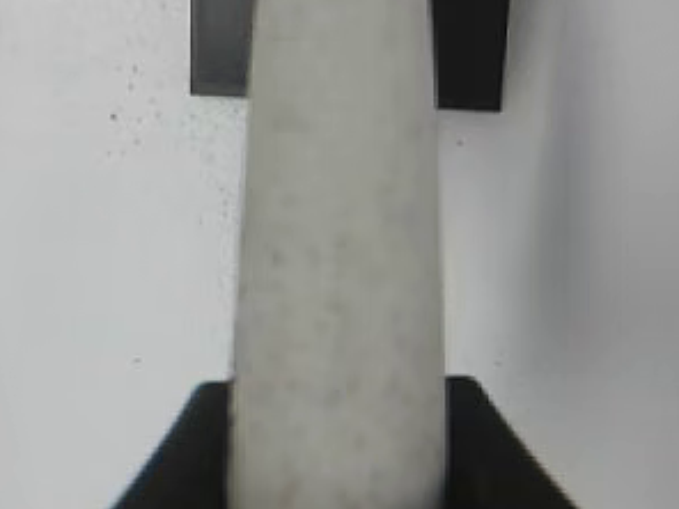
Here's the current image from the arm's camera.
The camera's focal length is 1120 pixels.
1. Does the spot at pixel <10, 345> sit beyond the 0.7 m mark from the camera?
No.
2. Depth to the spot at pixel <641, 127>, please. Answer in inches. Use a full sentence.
From the lens, the spot at pixel <641, 127> is about 11.2 in away.
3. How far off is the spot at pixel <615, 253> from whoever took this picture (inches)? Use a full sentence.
The spot at pixel <615, 253> sits 11.6 in from the camera.
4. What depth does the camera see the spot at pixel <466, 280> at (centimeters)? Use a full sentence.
The range from the camera to the spot at pixel <466, 280> is 29.7 cm.
